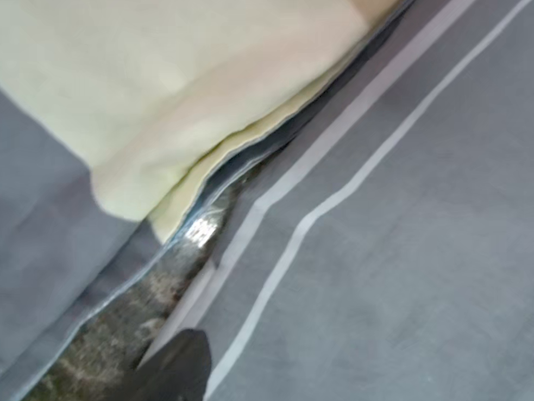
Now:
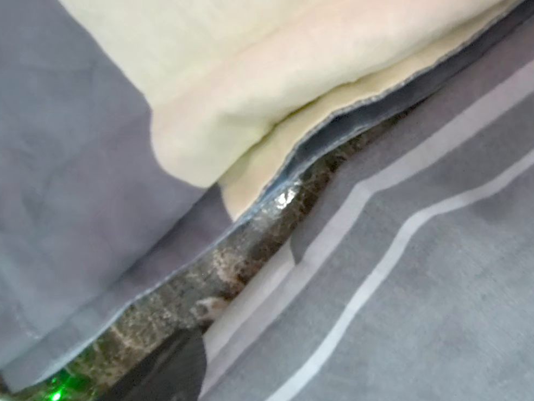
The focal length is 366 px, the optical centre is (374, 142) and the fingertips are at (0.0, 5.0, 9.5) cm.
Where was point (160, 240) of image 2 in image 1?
[104, 269]
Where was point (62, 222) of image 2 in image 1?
[22, 265]
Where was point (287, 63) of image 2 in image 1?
[192, 122]
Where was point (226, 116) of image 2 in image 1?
[150, 165]
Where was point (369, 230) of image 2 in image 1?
[269, 234]
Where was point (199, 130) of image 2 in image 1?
[129, 178]
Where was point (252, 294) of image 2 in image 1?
[185, 302]
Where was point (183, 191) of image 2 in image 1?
[120, 225]
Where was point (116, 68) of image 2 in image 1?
[60, 144]
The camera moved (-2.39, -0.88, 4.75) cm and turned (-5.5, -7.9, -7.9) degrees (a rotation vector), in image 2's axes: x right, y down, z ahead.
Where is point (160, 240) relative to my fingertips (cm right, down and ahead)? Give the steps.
In image 1: (104, 269)
Lens distortion: small, but non-square pixels can throw off triangulation
Depth ≈ 10.4 cm
Right of the camera ≈ -6.1 cm
Down from the camera ≈ 2.6 cm
Offset = (right, down, depth) − fingertips = (-6.1, 2.6, 10.4) − (0.0, 5.0, 9.5) = (-6.1, -2.4, 0.9) cm
Is that point where the fingertips would close? no
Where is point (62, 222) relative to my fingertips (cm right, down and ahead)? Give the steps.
In image 1: (22, 265)
Lens distortion: small, but non-square pixels can throw off triangulation
Depth ≈ 9.8 cm
Right of the camera ≈ -8.4 cm
Down from the camera ≈ 2.0 cm
Offset = (right, down, depth) − fingertips = (-8.4, 2.0, 9.8) − (0.0, 5.0, 9.5) = (-8.4, -3.0, 0.3) cm
Is that point where the fingertips would close? no
